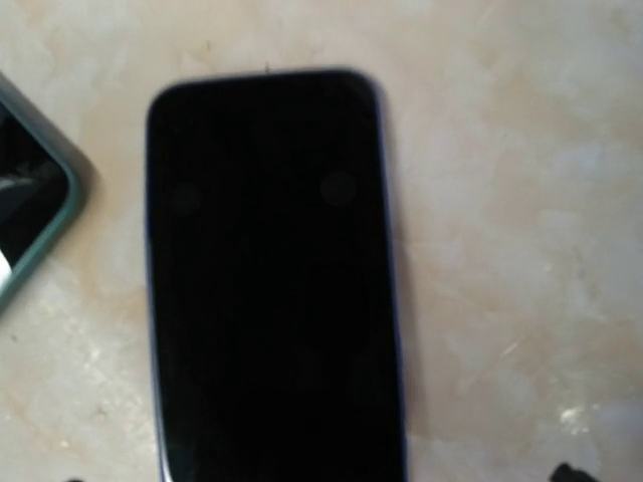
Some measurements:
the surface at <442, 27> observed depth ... 16 cm
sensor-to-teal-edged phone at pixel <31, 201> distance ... 15 cm
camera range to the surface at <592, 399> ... 14 cm
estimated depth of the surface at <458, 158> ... 15 cm
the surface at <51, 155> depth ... 15 cm
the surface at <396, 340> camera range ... 14 cm
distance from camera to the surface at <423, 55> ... 16 cm
